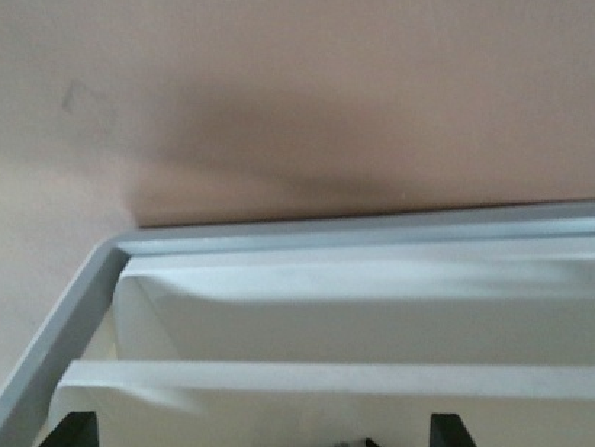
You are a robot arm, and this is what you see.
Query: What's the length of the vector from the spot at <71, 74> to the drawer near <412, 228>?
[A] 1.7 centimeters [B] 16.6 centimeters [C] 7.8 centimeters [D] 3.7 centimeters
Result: [B] 16.6 centimeters
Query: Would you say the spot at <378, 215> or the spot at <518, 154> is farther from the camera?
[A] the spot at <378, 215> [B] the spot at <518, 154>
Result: [A] the spot at <378, 215>
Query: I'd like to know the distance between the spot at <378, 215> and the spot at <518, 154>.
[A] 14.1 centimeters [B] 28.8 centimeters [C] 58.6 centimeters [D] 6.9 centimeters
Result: [D] 6.9 centimeters
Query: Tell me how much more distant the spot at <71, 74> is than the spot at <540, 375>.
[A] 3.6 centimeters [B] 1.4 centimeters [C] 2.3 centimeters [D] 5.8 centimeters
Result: [D] 5.8 centimeters
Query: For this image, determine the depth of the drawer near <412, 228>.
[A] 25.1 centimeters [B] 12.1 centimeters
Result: [A] 25.1 centimeters
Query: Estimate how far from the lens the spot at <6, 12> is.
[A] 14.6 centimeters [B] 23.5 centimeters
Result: [B] 23.5 centimeters
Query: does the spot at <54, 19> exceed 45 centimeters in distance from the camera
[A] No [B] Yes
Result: [A] No
